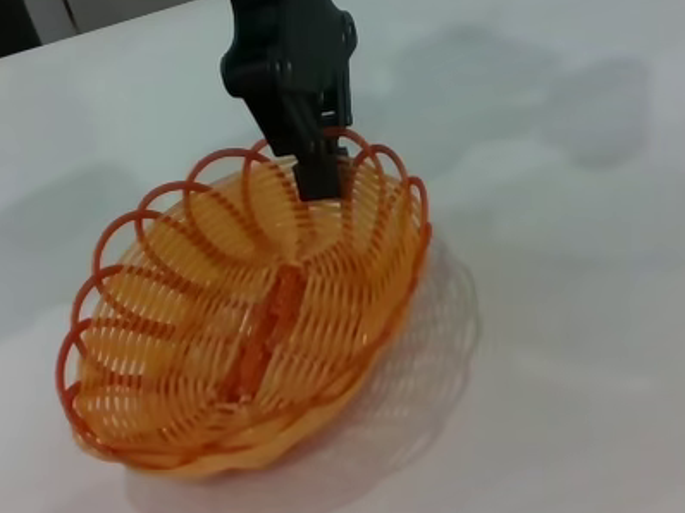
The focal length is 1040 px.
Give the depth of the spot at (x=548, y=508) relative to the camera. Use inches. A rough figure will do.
Roughly 14 inches.
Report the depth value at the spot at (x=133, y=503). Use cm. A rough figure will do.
Roughly 40 centimeters.
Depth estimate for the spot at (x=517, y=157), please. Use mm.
Roughly 533 millimeters.
